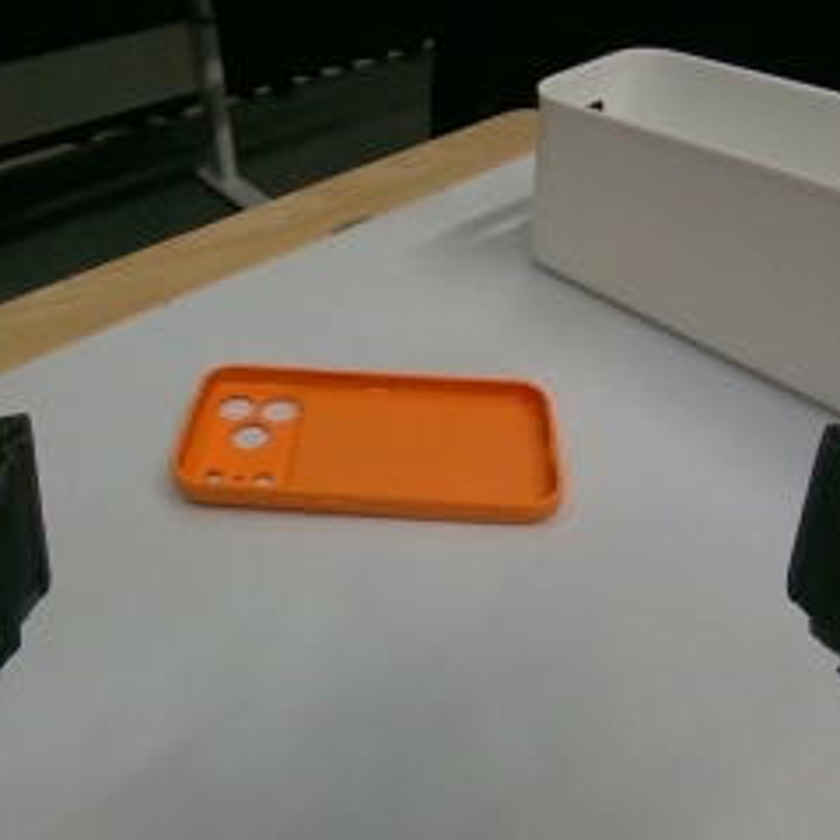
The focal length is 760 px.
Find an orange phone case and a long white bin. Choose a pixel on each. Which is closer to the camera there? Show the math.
Orange phone case: at (334, 442), depth ≈ 31.8 cm
Long white bin: at (838, 232), depth ≈ 28.3 cm
Depths: 28.3 < 31.8
Closer: long white bin
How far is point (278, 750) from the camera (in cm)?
22.4
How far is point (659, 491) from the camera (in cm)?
29.5
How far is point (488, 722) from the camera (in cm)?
22.9
